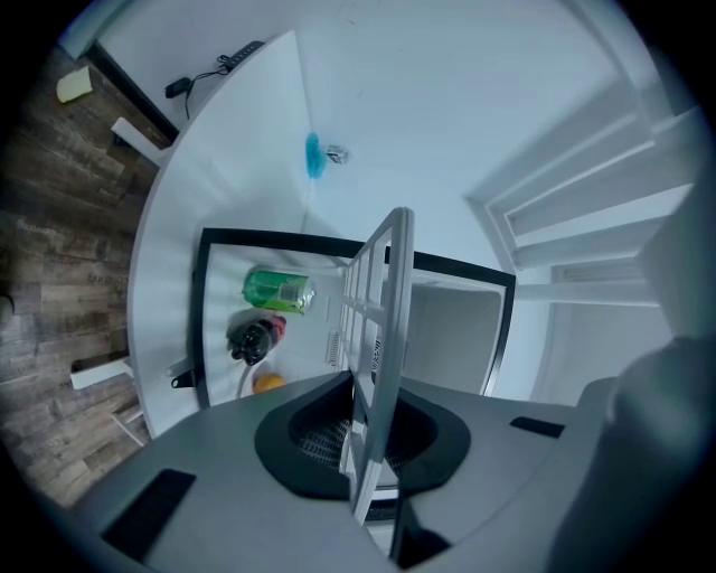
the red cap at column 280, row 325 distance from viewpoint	0.288 metres
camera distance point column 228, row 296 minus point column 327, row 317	-0.177 metres
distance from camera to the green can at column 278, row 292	0.240 metres
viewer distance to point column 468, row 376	0.234 metres
